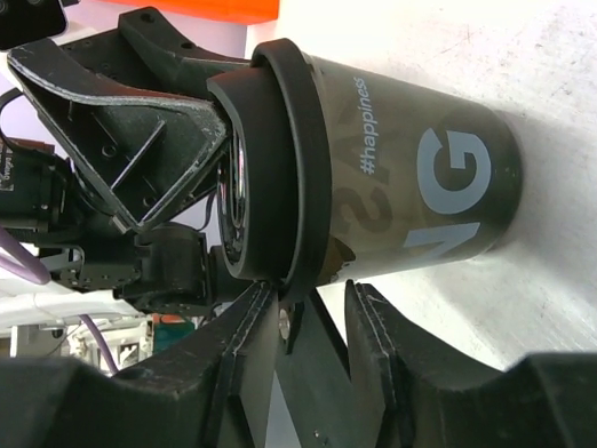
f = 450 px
Need depth of pixel (135, 264) from the camera. -> Its depth is about 34.8 cm.
Compute the norm of the vector from pixel (398, 116) to pixel (135, 264). -> Around 26.8 cm, point to point.
Estimate depth: pixel (295, 104). -> Somewhere near 12.1 cm.
what is distance of pixel (398, 116) to the camera -> 13.8 cm or so.
I'd like to know which is nearer the camera: pixel (176, 358) or pixel (257, 151). -> Pixel (176, 358) is closer.
Need depth of pixel (94, 233) from the camera. -> I'd estimate 32.0 cm.
What is the depth value of pixel (516, 308)? -> Depth: 17.4 cm.
